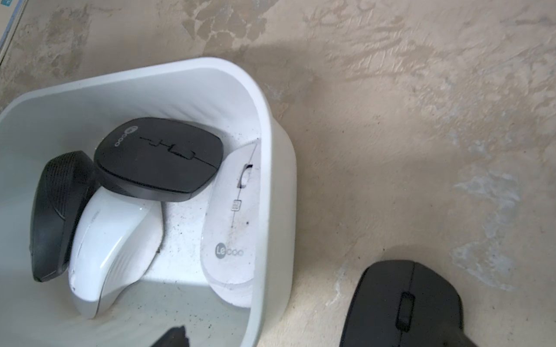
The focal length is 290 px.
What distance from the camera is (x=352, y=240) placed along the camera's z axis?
183mm

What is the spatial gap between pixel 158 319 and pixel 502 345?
230mm

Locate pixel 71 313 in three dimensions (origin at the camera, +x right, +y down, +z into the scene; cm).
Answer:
(-16.4, 10.6, 25.5)

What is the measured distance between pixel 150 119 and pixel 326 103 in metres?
0.133

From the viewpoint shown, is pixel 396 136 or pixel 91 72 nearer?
pixel 396 136

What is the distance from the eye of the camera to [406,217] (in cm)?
17.0

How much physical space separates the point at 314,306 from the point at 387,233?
0.213 ft

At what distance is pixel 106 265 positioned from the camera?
231 millimetres

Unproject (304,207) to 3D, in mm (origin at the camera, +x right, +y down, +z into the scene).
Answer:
(19, 23, 202)

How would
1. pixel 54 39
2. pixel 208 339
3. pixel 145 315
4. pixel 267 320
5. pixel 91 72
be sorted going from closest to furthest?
pixel 267 320
pixel 208 339
pixel 145 315
pixel 91 72
pixel 54 39

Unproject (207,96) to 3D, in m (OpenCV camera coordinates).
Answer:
(-0.045, -0.047, 0.202)

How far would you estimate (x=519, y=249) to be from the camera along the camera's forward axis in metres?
0.142

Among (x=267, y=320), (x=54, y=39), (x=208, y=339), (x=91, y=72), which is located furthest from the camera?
(x=54, y=39)

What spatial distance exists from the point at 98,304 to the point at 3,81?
33.3 cm

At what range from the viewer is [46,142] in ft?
0.919

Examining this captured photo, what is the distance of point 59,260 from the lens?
0.247 meters

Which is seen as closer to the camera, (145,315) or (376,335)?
(376,335)

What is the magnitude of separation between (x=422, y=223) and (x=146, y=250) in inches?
7.99

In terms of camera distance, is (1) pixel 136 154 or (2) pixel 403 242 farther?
(1) pixel 136 154

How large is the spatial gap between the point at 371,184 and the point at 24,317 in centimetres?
26.9

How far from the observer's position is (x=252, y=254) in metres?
0.176

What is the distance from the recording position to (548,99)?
14.8 centimetres

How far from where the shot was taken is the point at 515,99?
15.5 centimetres
